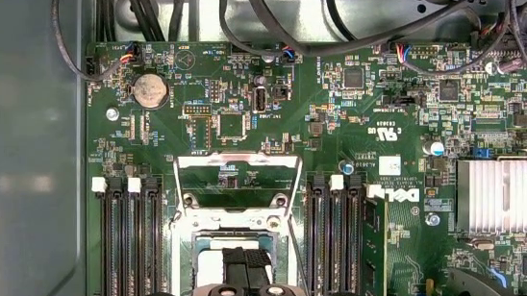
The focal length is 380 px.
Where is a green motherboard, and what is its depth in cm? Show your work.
Position in the image: (350, 143)
Endpoints: (89, 186), (458, 193)
Apparent size = sqrt((458 - 89)**2 + (193 - 186)**2) = 369 px
Real size ~ 22.0 cm
Depth = focal length * real size / apparent size = 380 * 22.0 / 369 = 22.7 cm
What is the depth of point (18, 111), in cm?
16.1
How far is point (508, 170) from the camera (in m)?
0.218
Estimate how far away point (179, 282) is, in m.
0.230
